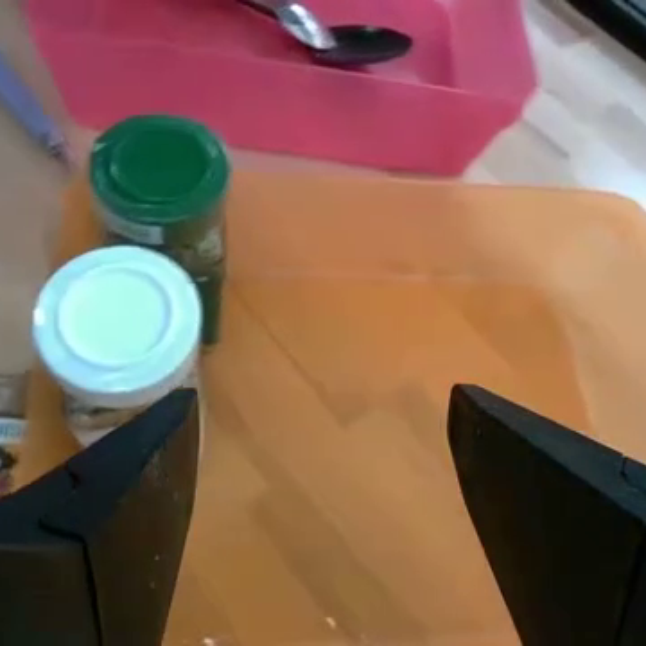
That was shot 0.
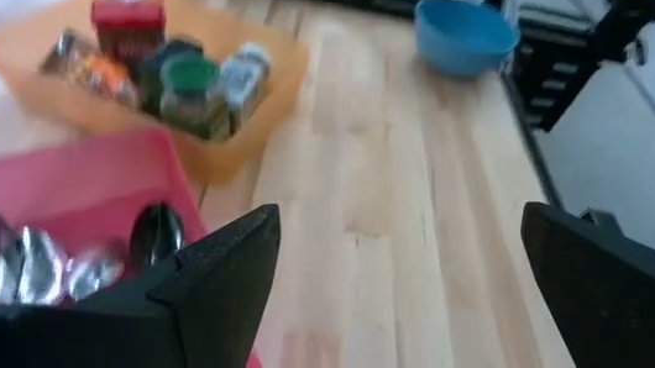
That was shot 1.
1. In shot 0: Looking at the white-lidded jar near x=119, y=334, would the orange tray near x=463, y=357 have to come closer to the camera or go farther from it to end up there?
closer
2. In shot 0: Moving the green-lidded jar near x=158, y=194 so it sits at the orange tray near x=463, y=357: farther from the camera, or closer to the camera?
farther
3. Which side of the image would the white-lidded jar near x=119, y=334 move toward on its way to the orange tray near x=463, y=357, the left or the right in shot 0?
right
